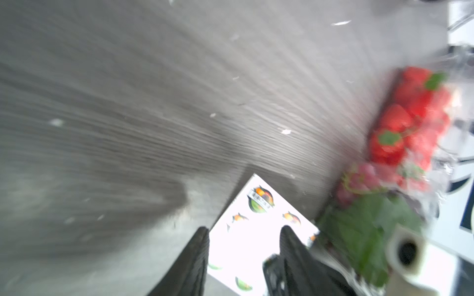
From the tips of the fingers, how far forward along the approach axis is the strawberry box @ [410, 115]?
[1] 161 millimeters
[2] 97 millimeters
[1] 161 millimeters
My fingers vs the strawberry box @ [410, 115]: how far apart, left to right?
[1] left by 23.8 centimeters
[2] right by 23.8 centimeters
[2] right by 23.8 centimeters
